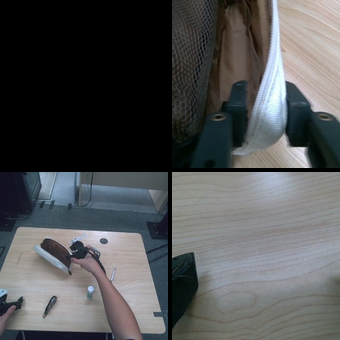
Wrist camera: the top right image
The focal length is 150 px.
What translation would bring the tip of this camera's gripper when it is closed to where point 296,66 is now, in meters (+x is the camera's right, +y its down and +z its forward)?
(0.045, -0.028, 0.077)

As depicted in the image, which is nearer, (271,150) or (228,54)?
(271,150)

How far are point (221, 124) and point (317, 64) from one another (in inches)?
6.24

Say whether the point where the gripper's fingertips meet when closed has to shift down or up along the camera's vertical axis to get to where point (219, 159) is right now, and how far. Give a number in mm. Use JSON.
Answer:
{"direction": "down", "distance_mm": 17}

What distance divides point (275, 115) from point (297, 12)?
0.196m

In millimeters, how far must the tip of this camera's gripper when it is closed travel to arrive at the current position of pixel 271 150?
77

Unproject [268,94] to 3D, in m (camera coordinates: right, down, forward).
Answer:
(0.006, 0.005, 0.076)

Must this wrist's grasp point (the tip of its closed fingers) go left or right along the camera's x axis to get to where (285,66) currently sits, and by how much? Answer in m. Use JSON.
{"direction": "right", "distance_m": 0.033}

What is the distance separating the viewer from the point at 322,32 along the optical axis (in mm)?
205

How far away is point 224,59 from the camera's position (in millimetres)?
201

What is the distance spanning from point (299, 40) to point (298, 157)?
0.464 ft

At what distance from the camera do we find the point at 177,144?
57 millimetres

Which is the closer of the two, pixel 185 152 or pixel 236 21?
pixel 185 152

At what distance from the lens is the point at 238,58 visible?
199 mm

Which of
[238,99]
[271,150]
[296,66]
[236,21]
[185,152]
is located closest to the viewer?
[185,152]

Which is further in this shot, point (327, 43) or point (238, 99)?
point (327, 43)

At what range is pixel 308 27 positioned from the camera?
0.693 feet

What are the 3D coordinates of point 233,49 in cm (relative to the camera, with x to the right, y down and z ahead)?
(-3.1, -4.6, 20.4)

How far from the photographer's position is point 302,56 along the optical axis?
19.5 cm

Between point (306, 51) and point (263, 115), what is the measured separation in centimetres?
14.7

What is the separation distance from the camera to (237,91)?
0.088m

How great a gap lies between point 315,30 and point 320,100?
0.098 m

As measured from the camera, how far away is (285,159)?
0.152m

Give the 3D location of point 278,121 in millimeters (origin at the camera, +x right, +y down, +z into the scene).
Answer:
(12, 19, 79)

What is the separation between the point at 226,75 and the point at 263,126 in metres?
0.126

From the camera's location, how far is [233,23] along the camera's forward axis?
222 mm

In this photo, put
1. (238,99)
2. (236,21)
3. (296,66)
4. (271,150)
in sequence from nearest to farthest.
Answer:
1. (238,99)
2. (271,150)
3. (296,66)
4. (236,21)
